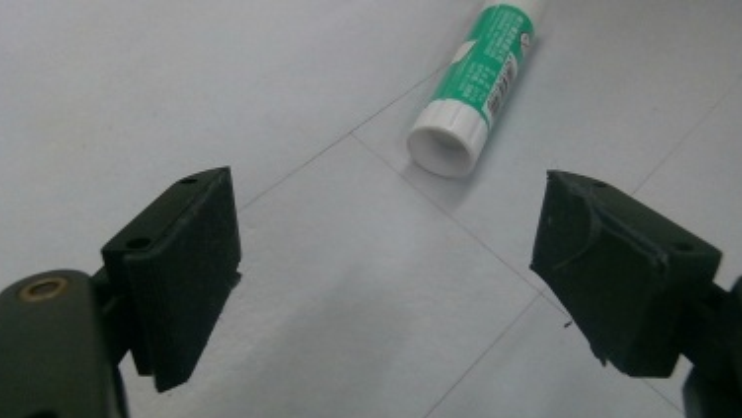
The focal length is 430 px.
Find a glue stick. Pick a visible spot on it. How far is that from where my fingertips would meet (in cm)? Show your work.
Where the fingertips would meet: at (378, 218), depth ≈ 10.8 cm
Glue stick: at (474, 83), depth ≈ 14.8 cm
Forward = object depth - fingertip depth = 14.8 - 10.8 = 4.0 cm
Right of the fingertips ≈ 3.5 cm
Down from the fingertips ≈ -4.8 cm
Distance = √(forward² + right² + down²) = √(4.0² + 3.5² + (-4.8)²) = 7.2 cm
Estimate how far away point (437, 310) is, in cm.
13.6
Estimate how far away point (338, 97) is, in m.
0.180
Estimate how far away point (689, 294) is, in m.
0.070
